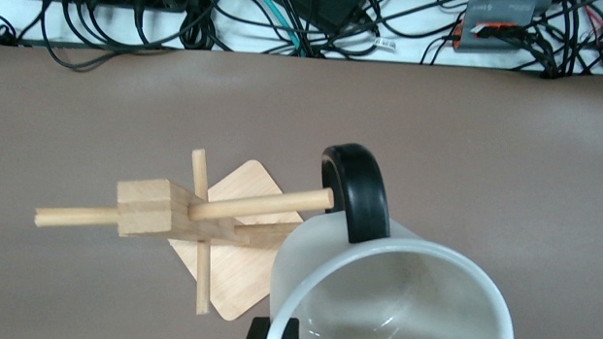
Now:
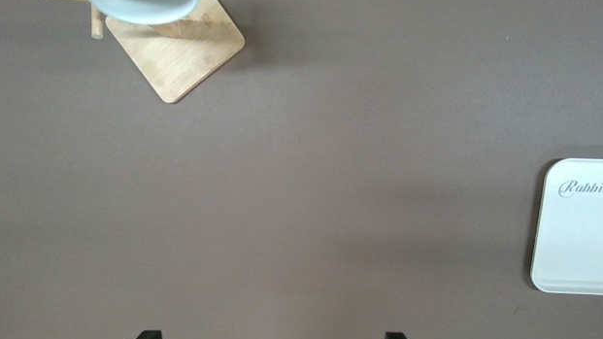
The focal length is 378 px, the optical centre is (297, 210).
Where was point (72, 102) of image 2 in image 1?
[107, 317]
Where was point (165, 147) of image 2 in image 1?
out of view
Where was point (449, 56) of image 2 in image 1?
[548, 266]
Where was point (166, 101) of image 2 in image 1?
[226, 318]
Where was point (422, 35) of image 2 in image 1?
[517, 244]
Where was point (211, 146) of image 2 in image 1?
out of view
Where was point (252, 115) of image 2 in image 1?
hidden
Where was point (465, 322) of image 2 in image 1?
out of view
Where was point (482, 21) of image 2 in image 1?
[577, 230]
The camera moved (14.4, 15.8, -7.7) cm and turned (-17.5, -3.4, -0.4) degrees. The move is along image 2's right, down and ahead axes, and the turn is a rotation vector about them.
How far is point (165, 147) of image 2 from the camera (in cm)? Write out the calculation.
Same point in image 1: out of view, so can't triangulate
Depth ~ 61.3 cm
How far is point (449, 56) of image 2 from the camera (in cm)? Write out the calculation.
Same point in image 1: (548, 266)
Lens distortion: small
With the camera's turn undone = (548, 266) rotated by (17.5, 3.4, 0.4) degrees = (582, 151)
Disparity in x = 582 - 449 = 133 px
Pixels from centre = 582 - 297 = 285 px
Depth = (focal length * move right - pixels from centre * move ahead) / disparity = (378 * 14.4 - 285 * (-7.7)) / 133 = (5443.2 - (-2194.5)) / 133 = 7637.7 / 133 = 57.4 cm
